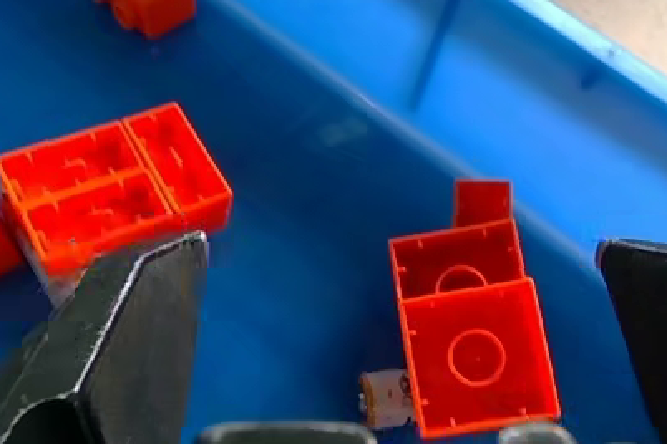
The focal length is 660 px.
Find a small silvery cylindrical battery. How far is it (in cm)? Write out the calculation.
Location: (387, 403)
Edge pixels: (381, 372), (390, 426)
Size in the image = sqrt((390 - 381)^2 + (426 - 372)^2) = 55 px
Actual size: about 1.3 cm
Depth = focal length * actual size / size in the image = 660 * 1.3 / 55 = 15.6 cm
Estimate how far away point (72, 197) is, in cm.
16.1
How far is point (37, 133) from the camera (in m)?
0.204
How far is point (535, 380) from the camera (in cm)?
14.6
